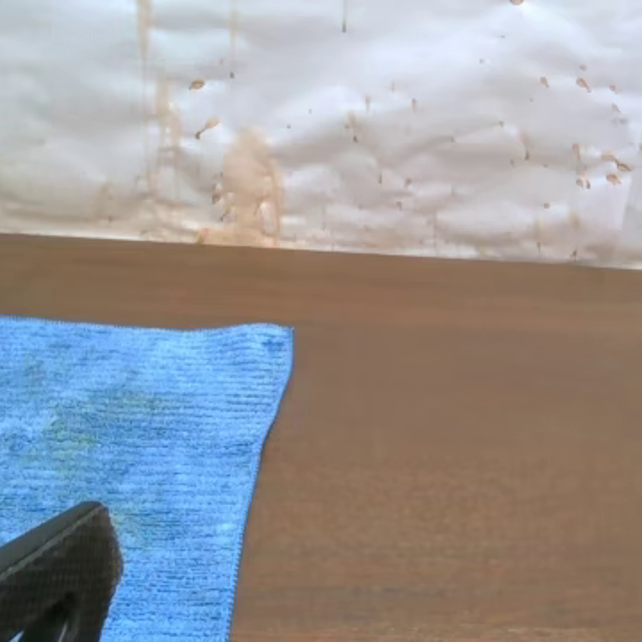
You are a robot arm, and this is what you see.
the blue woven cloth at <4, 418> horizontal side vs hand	Left
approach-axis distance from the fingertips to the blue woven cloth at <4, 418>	204 millimetres
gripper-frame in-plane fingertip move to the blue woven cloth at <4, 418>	247 millimetres to the left, then 136 millimetres down
